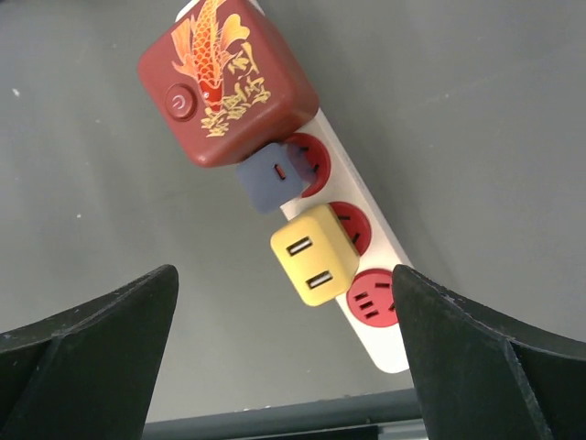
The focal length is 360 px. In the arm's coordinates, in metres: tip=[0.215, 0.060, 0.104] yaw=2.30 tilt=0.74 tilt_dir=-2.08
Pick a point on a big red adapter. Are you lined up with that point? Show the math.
Big red adapter: at (222, 77)
Going straight down, the gripper lands at: (295, 259)
Error right in the picture ~ -0.027 m
Error up in the picture ~ 0.078 m
Picture right, in the arm's axes = (cos(yaw), sin(yaw)) = (cos(2.30), sin(2.30)) = (-0.666, 0.746)
Picture up, in the arm's axes = (-sin(yaw), cos(yaw)) = (-0.746, -0.666)
Move = error right * picture right + error up * picture up = -0.027 * (-0.666, 0.746) + 0.078 * (-0.746, -0.666) = (-0.040, -0.072) m
New position = tip + move = (0.215, 0.060) + (-0.040, -0.072) = (0.175, -0.012) m
Distance to move = sqrt((-0.040)**2 + (-0.072)**2) = 0.082 m
Lined up (within 0.02 m)? 0.082 >= 0.02, so no
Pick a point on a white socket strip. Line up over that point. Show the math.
White socket strip: at (344, 187)
Going straight down, the gripper lands at: (295, 259)
Error right in the picture ~ 0.015 m
Error up in the picture ~ 0.031 m
Picture right, in the arm's axes = (cos(yaw), sin(yaw)) = (cos(2.30), sin(2.30)) = (-0.666, 0.746)
Picture up, in the arm's axes = (-sin(yaw), cos(yaw)) = (-0.746, -0.666)
Move = error right * picture right + error up * picture up = 0.015 * (-0.666, 0.746) + 0.031 * (-0.746, -0.666) = (-0.033, -0.009) m
New position = tip + move = (0.215, 0.060) + (-0.033, -0.009) = (0.182, 0.051) m
Distance to move = sqrt((-0.033)**2 + (-0.009)**2) = 0.034 m
Lined up to begin with (within 0.02 m)? 0.034 >= 0.02, so no
